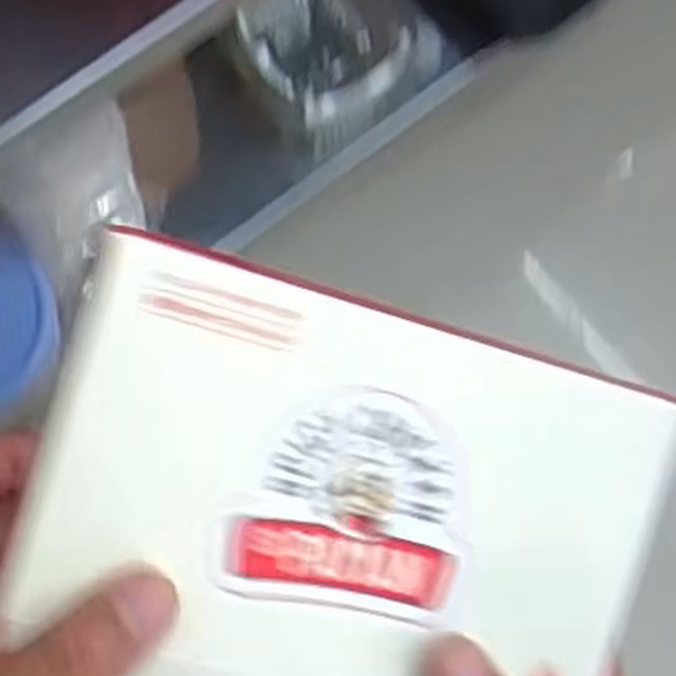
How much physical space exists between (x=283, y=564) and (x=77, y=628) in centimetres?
6.2

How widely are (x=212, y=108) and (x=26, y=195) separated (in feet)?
1.150

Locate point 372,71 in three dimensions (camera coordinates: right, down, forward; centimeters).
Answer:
(2.4, -19.4, 80.9)

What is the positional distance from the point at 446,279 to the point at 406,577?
2.568 ft

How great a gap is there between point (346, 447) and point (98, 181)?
338 mm

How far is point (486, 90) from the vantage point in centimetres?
107.6

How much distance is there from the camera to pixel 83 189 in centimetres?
59.9

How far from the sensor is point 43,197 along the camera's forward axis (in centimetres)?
59.2

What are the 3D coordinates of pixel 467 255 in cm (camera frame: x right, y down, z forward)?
(12.2, -8.0, 108.4)

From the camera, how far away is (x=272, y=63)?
79.2 cm

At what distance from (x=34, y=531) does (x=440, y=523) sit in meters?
0.115

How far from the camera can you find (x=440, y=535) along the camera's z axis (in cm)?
32.5

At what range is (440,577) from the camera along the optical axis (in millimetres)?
328

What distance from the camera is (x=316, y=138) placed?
84.0cm

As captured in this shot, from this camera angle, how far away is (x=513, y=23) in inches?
32.67

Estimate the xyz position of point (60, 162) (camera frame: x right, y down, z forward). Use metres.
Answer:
(-0.151, -0.096, 0.587)

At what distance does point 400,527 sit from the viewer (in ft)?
1.057

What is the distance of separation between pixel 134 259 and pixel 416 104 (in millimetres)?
565
